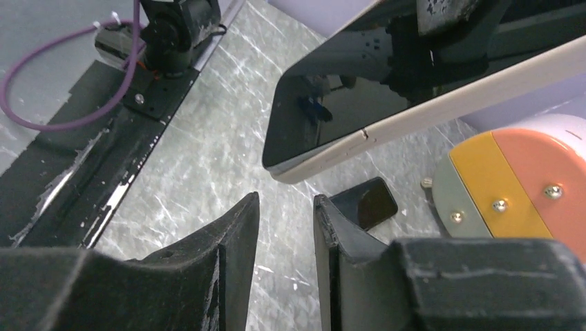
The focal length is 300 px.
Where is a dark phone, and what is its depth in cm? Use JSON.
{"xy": [365, 203], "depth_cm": 51.8}
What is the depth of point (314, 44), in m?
0.638
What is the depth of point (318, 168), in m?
0.129
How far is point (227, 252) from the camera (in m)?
0.083
